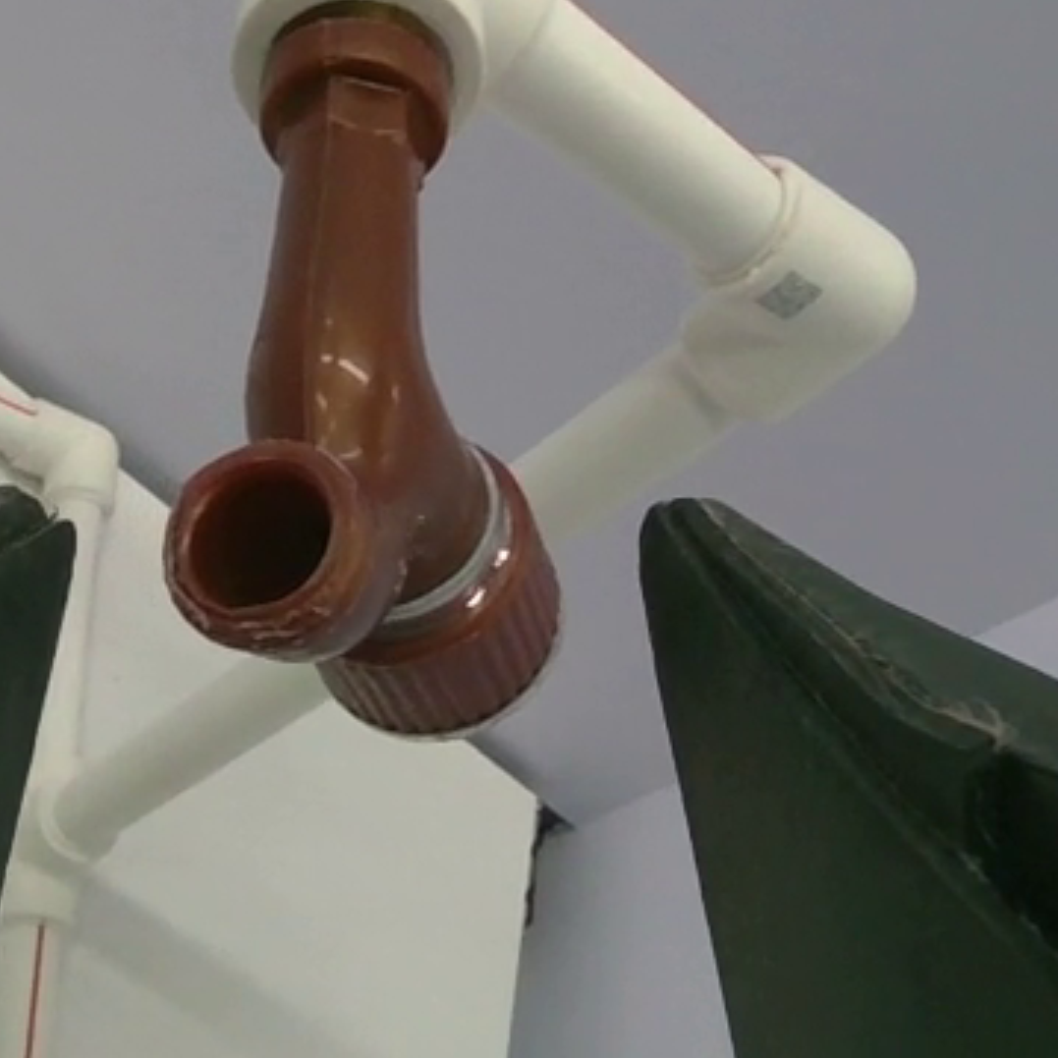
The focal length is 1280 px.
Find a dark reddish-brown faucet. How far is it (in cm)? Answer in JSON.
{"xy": [361, 567], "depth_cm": 12.1}
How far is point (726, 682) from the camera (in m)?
0.12
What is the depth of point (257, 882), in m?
0.56
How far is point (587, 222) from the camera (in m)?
0.53
